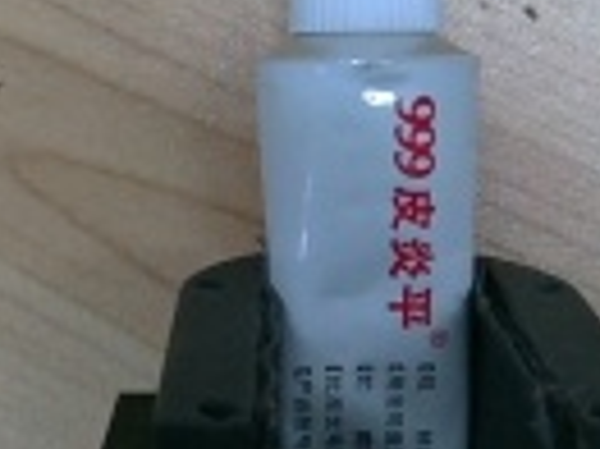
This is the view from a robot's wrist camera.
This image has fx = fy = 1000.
Query: Camera-to-pixel [222, 332] range?
[A] 5.0 inches
[B] 3.3 inches
[C] 7.5 inches
Result: [B]
Query: Q: distance between pixel [515, 25] and pixel [235, 171]?
[A] 0.3 inches
[B] 2.9 inches
[C] 1.4 inches
[D] 0.7 inches
Result: [C]
Query: Work out how far pixel [437, 213] is from the camera's viewpoint.
[A] 5.2 inches
[B] 1.4 inches
[C] 3.4 inches
[D] 2.2 inches
Result: [C]
Query: how far apart pixel [437, 213] and pixel [222, 332]
[A] 1.7 inches
[B] 0.8 inches
[C] 0.4 inches
[D] 3.7 inches
Result: [B]
Query: What distance separates pixel [139, 345] from pixel [185, 222]?
Result: 0.6 inches
Query: Where along the depth axis is pixel [139, 345], counting from the camera?
[A] 16.7 inches
[B] 4.7 inches
[C] 2.5 inches
[D] 8.8 inches
Result: [B]
Query: Give me the range from the camera to pixel [515, 25].
[A] 40.3 inches
[B] 19.4 inches
[C] 9.3 inches
[D] 4.5 inches
Result: [D]
Query: How far is pixel [235, 171] from me, looking through this camera?
[A] 8.7 inches
[B] 4.6 inches
Result: [B]
